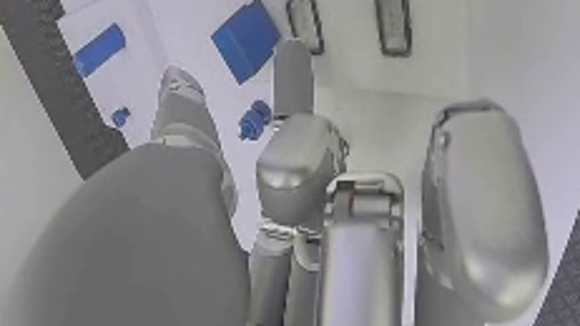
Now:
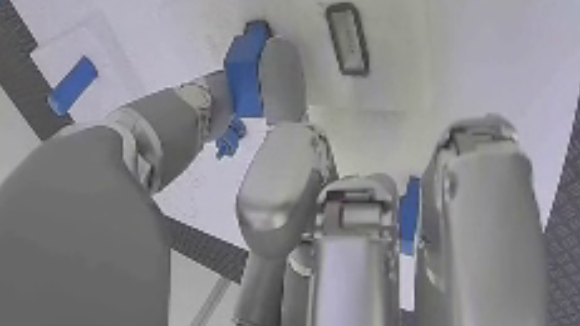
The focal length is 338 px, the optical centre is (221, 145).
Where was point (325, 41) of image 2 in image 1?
[369, 17]
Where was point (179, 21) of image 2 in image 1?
out of view
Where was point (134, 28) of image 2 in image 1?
out of view
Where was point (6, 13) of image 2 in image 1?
out of view
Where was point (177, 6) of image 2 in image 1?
out of view
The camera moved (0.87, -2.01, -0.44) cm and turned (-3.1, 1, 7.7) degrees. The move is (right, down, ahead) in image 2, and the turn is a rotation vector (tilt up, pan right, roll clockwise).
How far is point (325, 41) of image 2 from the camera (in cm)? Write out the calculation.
Same point in image 1: (369, 17)
Lens distortion: too large to triangulate
Estimated depth ≈ 11.6 cm
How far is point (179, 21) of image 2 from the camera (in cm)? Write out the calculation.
Same point in image 1: out of view, so can't triangulate
Estimated depth ≈ 16.1 cm
